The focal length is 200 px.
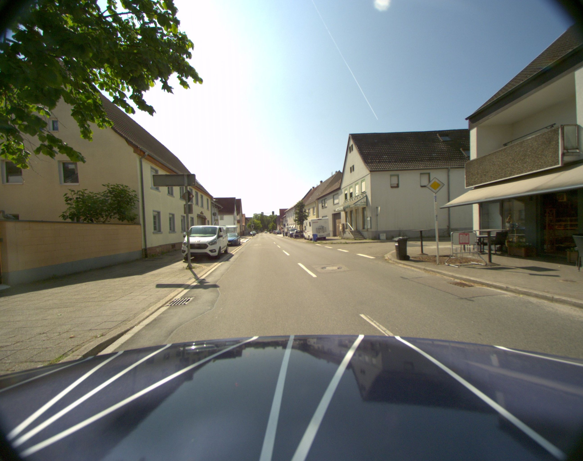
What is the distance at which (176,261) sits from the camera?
1153 cm

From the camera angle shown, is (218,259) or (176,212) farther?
(176,212)

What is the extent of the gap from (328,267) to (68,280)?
9650 millimetres

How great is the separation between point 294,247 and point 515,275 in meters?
14.1

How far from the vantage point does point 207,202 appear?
27714mm

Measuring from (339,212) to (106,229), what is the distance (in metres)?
23.6

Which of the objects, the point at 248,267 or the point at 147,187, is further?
the point at 147,187

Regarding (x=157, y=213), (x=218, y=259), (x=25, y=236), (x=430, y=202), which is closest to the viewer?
(x=25, y=236)

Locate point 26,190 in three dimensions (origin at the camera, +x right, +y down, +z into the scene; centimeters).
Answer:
(-1481, -234, 1141)

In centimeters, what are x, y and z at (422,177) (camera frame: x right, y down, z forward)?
(1286, -548, 2022)

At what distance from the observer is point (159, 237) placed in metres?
14.5

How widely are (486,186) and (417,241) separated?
34.3 ft

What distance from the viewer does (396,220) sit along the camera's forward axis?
66.6 feet

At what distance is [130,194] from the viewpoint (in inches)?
474

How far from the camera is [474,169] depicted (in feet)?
30.7

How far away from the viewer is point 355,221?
24255 mm

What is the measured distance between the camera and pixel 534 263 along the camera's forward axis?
7.24m

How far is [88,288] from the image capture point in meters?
6.27

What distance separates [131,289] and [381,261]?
966 cm

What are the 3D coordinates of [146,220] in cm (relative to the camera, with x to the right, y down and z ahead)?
(-925, -81, 1293)

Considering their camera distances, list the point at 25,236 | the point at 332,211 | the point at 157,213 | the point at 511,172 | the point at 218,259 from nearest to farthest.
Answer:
the point at 25,236, the point at 511,172, the point at 218,259, the point at 157,213, the point at 332,211

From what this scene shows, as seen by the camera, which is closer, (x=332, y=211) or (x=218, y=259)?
(x=218, y=259)

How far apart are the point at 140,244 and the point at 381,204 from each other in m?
19.9
